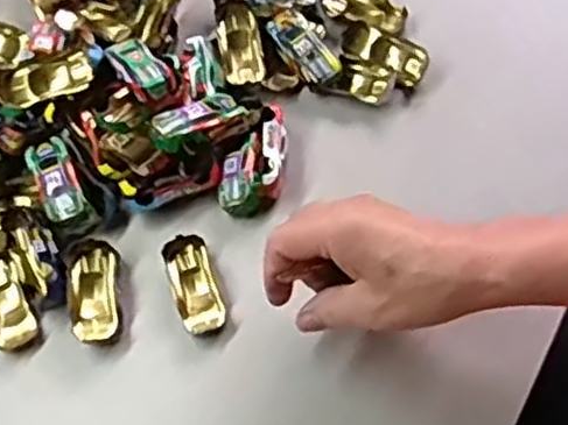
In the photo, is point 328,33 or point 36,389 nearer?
point 36,389

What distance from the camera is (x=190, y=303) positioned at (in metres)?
0.49

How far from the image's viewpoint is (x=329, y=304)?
0.41 m

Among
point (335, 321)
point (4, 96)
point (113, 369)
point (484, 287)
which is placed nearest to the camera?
point (484, 287)

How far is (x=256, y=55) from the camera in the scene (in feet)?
1.81

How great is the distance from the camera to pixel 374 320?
1.270 ft

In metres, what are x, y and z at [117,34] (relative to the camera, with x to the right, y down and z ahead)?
(-0.119, -0.128, 0.582)

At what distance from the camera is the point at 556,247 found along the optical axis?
0.35 meters

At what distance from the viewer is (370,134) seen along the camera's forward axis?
0.53m

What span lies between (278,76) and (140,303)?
18.4 cm

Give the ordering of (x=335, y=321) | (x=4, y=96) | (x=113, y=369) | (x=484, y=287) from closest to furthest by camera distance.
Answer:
(x=484, y=287)
(x=335, y=321)
(x=113, y=369)
(x=4, y=96)

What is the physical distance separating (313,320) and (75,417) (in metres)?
0.17

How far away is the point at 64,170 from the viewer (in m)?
0.52

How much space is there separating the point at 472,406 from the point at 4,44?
42.4 centimetres

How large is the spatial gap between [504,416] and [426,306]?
12.8 cm

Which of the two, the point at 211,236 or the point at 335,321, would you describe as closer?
the point at 335,321

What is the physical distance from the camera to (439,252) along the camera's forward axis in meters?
0.37

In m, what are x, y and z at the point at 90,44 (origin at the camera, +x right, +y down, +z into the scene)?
(-0.132, -0.115, 0.558)

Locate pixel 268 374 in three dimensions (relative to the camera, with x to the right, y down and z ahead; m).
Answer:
(-0.009, 0.099, 0.472)

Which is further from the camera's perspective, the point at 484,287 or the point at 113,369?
the point at 113,369

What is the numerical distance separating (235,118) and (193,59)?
0.06 metres

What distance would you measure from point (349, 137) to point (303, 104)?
43 millimetres

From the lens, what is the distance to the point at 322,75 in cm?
53.7
